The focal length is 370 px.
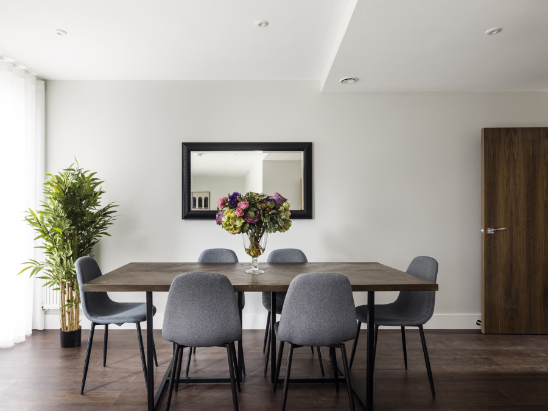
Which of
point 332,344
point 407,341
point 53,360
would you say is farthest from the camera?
point 407,341

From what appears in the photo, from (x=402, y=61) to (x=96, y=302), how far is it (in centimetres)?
315

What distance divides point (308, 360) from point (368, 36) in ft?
8.31

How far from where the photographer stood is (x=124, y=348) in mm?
3224

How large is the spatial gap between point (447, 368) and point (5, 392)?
3.20 m

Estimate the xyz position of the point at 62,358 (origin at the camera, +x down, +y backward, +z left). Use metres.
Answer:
(1.27, -2.94, 1.76)

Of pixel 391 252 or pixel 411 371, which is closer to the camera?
pixel 411 371

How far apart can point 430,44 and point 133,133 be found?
2.87 m

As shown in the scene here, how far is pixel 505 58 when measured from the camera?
325cm

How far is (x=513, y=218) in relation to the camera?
398 cm

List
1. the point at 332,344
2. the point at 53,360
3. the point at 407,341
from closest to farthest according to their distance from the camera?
the point at 332,344 → the point at 53,360 → the point at 407,341

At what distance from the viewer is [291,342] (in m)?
2.13

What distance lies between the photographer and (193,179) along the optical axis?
12.7 feet

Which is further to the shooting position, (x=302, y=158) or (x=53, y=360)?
(x=302, y=158)

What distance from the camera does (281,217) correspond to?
2.60 metres

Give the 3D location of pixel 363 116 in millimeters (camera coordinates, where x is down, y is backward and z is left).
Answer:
(-951, -4055, -942)

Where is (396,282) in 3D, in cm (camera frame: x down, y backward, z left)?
(45, -224, -71)

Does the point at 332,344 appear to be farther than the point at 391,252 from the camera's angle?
No

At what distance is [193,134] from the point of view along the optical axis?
153 inches

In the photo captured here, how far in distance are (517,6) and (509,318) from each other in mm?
2956

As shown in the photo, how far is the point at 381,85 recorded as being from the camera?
3.85m

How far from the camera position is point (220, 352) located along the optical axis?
3.17 meters

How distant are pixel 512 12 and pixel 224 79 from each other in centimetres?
247
